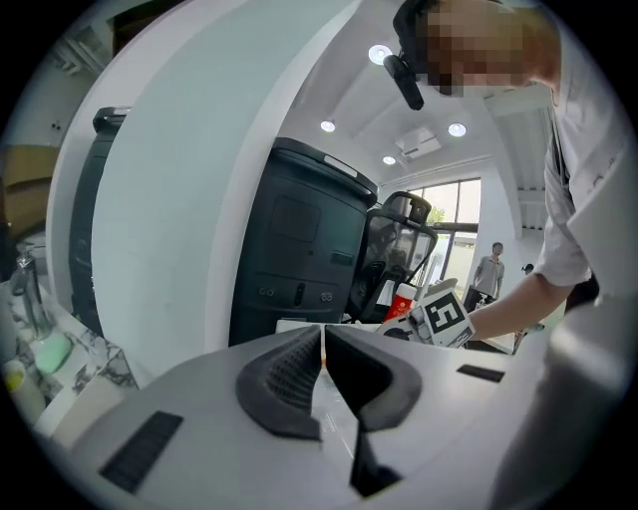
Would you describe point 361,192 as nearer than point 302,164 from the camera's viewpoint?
No

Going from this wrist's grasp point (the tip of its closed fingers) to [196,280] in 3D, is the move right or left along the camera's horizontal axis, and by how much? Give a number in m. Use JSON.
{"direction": "left", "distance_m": 0.151}

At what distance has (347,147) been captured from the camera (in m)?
4.994

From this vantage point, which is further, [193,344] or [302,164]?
[302,164]

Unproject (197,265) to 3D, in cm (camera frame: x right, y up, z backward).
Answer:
(-13.9, -1.3, -14.4)

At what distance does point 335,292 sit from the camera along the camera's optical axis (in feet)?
1.941

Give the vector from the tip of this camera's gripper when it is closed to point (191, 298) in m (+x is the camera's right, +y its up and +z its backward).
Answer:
(-0.162, 0.000, -0.035)

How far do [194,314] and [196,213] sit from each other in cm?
12.2

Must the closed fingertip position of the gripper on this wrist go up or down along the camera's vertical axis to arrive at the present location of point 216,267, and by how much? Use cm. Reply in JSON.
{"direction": "up", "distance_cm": 3.5}

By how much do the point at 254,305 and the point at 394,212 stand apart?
79.0cm

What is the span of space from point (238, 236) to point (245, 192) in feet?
0.318

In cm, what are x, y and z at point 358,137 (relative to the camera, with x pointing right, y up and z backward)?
(139.8, 425.4, -462.9)

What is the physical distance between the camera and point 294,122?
418.4 cm

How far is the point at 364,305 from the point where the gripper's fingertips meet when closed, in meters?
0.846

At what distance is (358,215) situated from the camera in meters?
0.586

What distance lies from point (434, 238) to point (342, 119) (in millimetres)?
5335

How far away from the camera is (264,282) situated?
0.461 meters

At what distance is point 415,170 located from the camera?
4.708m

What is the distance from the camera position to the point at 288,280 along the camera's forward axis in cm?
49.2

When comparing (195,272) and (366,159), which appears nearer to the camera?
(195,272)

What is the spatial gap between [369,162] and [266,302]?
257.41 inches

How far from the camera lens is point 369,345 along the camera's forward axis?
0.070 metres

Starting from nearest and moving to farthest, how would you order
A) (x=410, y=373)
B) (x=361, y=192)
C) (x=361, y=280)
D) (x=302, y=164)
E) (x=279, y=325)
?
(x=410, y=373) < (x=279, y=325) < (x=302, y=164) < (x=361, y=192) < (x=361, y=280)

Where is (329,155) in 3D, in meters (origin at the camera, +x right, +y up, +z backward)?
(0.029, 0.301, -0.413)

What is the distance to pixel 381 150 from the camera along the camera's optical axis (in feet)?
16.285

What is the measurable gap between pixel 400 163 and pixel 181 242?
23.075ft

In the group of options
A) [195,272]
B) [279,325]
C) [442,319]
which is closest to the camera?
[195,272]
